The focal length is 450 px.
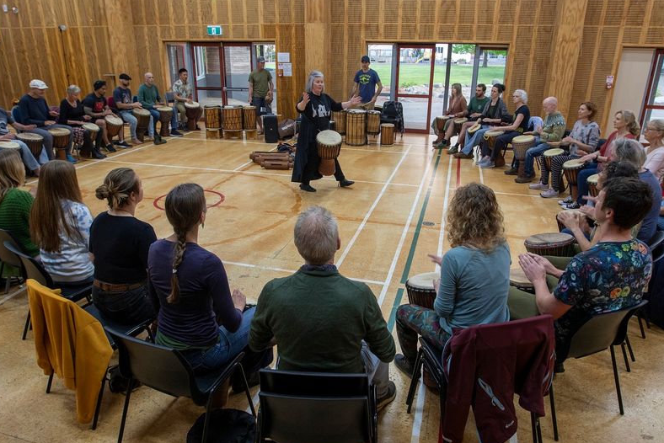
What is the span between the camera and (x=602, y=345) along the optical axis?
8.70 ft

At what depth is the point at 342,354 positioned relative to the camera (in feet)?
6.73

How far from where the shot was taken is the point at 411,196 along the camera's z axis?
701 cm

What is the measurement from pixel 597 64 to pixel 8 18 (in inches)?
640

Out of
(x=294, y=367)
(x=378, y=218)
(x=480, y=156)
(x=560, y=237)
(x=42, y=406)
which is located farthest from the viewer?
(x=480, y=156)

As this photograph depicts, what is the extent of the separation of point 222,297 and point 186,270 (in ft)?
0.81

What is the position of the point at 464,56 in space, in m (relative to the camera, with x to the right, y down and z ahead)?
(3.80, -4.72, 12.67)

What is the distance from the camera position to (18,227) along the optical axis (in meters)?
3.46

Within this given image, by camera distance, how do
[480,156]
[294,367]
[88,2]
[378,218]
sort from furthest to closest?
[88,2], [480,156], [378,218], [294,367]

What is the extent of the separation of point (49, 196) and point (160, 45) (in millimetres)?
11156

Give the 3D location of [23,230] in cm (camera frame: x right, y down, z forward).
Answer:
(-238, 6, 348)

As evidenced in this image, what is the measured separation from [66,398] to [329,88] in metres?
10.2

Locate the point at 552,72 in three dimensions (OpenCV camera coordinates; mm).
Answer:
(5030, -3401, 10103)

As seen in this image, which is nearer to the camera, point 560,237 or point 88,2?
point 560,237

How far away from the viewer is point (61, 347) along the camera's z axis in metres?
2.60

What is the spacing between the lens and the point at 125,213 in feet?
8.81

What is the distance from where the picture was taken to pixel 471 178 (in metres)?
8.04

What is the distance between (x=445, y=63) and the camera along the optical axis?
11188 mm

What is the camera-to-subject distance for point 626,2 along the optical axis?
952cm

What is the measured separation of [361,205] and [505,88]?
5.88 m

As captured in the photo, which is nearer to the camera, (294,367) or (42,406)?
(294,367)

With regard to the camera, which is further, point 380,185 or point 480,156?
point 480,156

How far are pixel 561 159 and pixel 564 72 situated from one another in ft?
13.5
